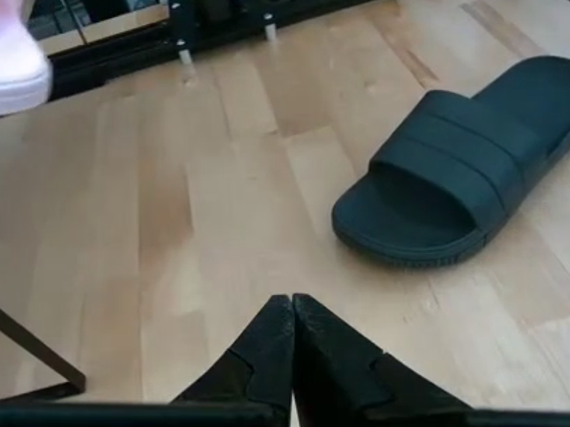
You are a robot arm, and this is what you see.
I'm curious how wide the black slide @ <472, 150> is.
3.7 in

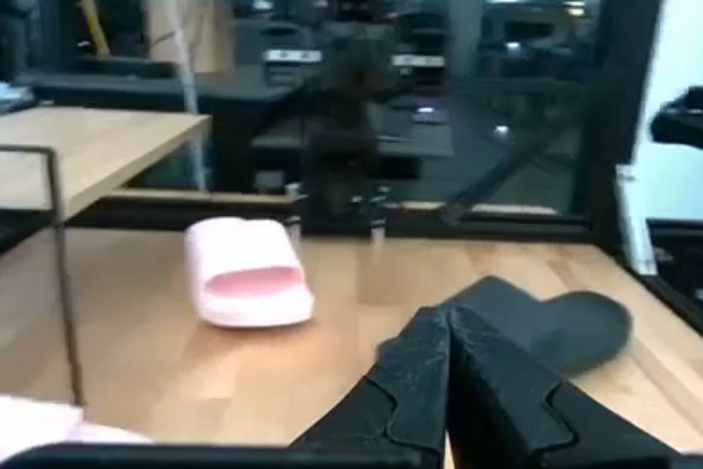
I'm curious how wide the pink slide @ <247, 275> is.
3.9 in

